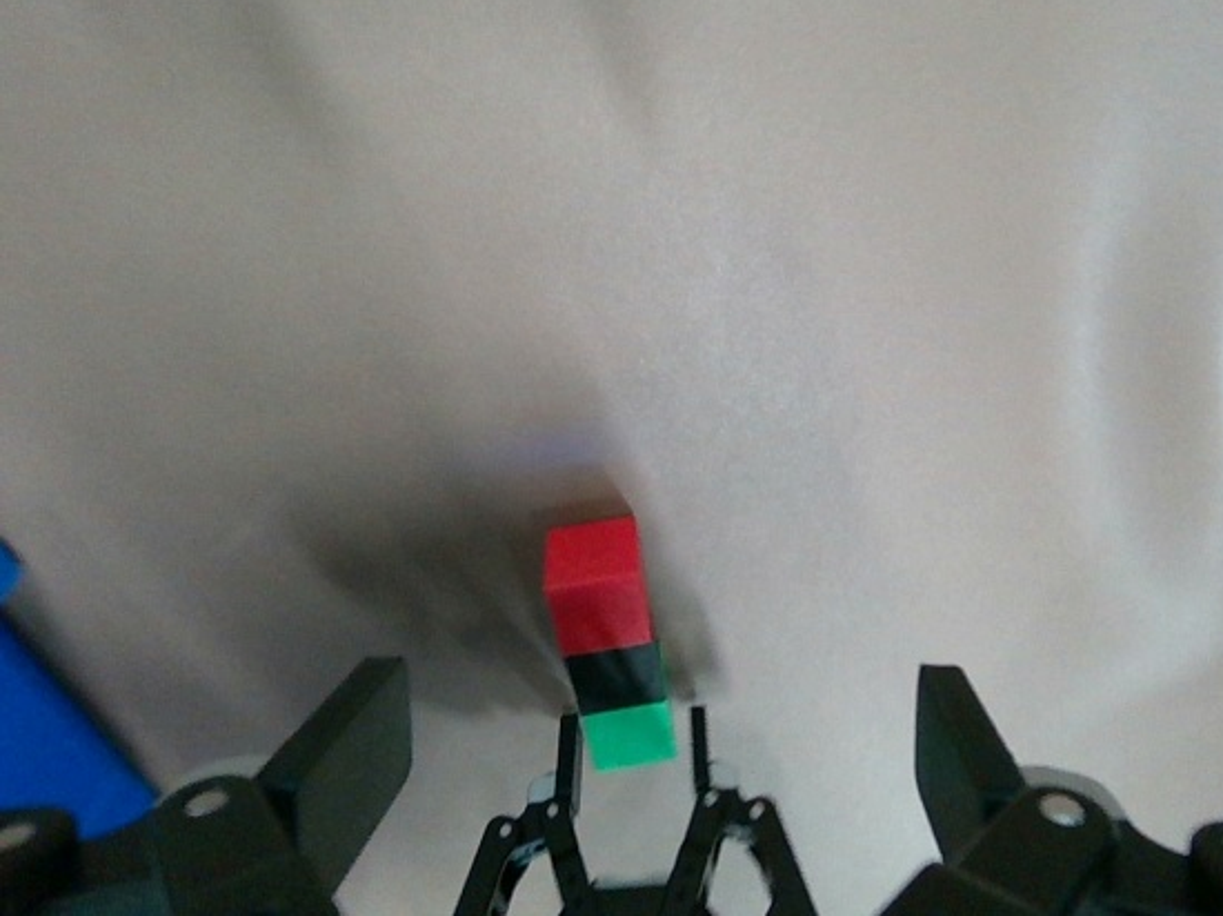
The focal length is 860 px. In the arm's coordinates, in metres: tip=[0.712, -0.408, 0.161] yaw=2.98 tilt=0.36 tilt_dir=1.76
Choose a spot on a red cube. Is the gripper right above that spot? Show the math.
Red cube: at (594, 583)
Going straight down, the gripper lands at: (628, 379)
Offset right in the image ≈ -0.017 m
Offset up in the image ≈ -0.052 m
Image right, in the arm's axes = (cos(yaw), sin(yaw)) = (cos(2.98), sin(2.98)) = (-0.987, 0.161)
Image up, in the arm's axes = (-sin(yaw), cos(yaw)) = (-0.161, -0.987)
Move = offset right × image right + offset up × image up = -0.017 × (-0.987, 0.161) + (-0.052) × (-0.161, -0.987) = (0.025, 0.049) m
Target = tip + move = (0.712, -0.408) + (0.025, 0.049) = (0.737, -0.359) m
Length of the move = √(0.025² + 0.049²) = 0.055 m
Lined up (within 0.02 m)? 0.055 ≥ 0.02, so no
